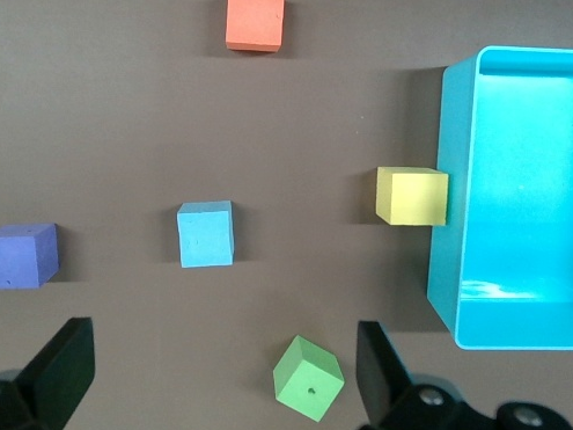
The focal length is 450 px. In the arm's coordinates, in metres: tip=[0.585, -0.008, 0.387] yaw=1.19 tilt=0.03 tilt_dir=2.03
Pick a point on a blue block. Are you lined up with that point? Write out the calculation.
Blue block: at (205, 223)
Where the gripper would land: (240, 186)
Error right in the picture ≈ -0.040 m
Error up in the picture ≈ -0.032 m
Picture right, in the arm's axes = (cos(yaw), sin(yaw)) = (cos(1.19), sin(1.19)) = (0.372, 0.928)
Picture up, in the arm's axes = (-sin(yaw), cos(yaw)) = (-0.928, 0.372)
Move = error right · picture right + error up · picture up = -0.040 · (0.372, 0.928) + (-0.032) · (-0.928, 0.372) = (0.015, -0.049) m
New position = tip + move = (0.585, -0.008) + (0.015, -0.049) = (0.600, -0.057) m
Distance to move = √(0.015² + (-0.049)²) = 0.051 m
Lined up (within 0.02 m)? 0.051 ≥ 0.02, so no
